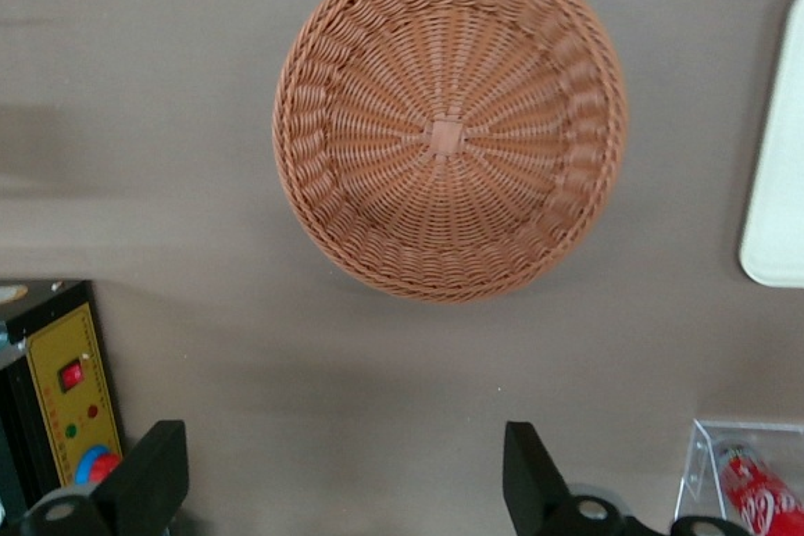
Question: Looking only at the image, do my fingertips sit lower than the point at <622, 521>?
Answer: no

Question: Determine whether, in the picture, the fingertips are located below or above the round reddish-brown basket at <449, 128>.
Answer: below

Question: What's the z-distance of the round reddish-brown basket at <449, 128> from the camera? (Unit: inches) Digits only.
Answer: 19.2

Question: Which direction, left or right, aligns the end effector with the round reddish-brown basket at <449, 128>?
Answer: right

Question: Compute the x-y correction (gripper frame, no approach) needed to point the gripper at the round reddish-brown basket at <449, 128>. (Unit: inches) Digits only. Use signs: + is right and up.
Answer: [2.7, 4.5]

